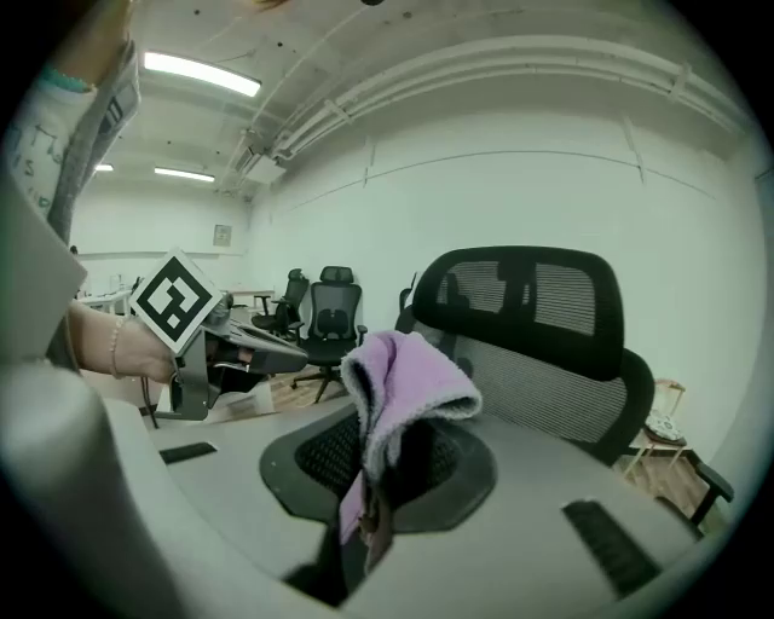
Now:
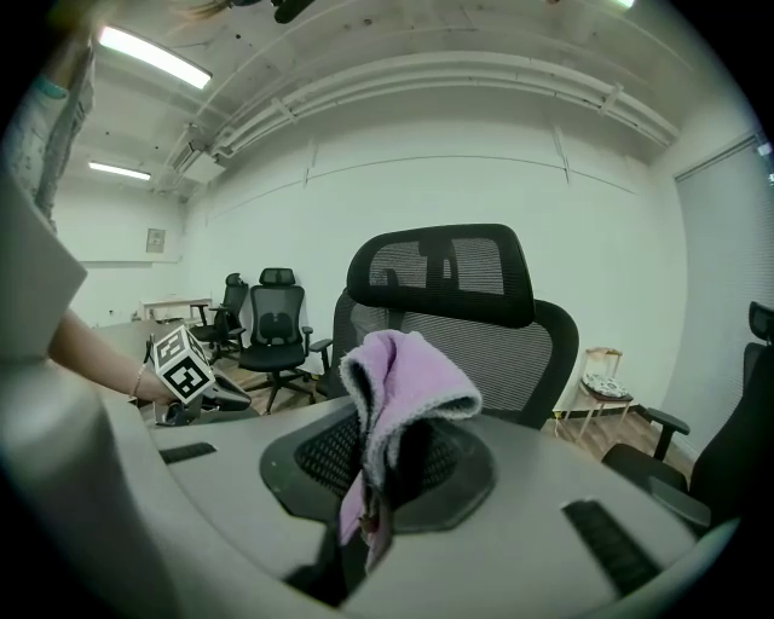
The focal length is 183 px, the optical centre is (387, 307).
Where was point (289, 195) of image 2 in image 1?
[349, 195]
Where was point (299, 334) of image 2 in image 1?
[353, 331]
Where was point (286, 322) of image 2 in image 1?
[342, 318]
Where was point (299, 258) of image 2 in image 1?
[358, 257]
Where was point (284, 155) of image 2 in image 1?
[342, 156]
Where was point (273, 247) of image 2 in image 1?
[334, 245]
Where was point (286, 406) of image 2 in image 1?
[332, 399]
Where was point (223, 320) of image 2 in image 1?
[283, 312]
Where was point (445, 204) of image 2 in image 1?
[511, 206]
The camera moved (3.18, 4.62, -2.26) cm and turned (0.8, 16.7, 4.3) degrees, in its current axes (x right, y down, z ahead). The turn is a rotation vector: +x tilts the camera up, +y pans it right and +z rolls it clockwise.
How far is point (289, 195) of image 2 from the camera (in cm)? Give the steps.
Match in image 1: (349, 195)
Lens distortion: too large to triangulate
Depth ≈ 171.5 cm
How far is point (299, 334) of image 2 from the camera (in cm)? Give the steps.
Match in image 1: (353, 331)
Lens distortion: small
Corrected for the turn = (353, 331) rotated by (-0.8, -16.7, -4.3) degrees = (295, 341)
Disparity in y = 341 - 334 = 7 px, too small to triangulate
Depth ≈ 166.3 cm
